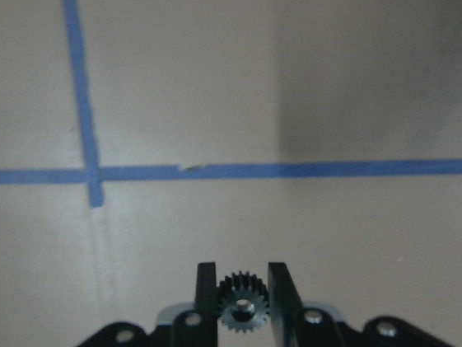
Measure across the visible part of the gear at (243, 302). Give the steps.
True span: about 2.2 cm
Endpoints: (242, 273), (245, 332)
Span in pixels = sqrt((245 - 242)^2 + (332 - 273)^2) = 59 px
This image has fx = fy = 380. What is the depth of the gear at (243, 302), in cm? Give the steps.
Distance from the camera = focal length * true span / span in pixels = 380 * 2.2 / 59 = 14.2 cm
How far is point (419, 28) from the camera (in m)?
0.210
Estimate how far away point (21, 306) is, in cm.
26.3
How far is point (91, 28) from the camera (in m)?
0.217
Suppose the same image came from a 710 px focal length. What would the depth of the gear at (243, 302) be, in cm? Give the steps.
Distance from the camera = focal length * true span / span in pixels = 710 * 2.2 / 59 = 26.5 cm
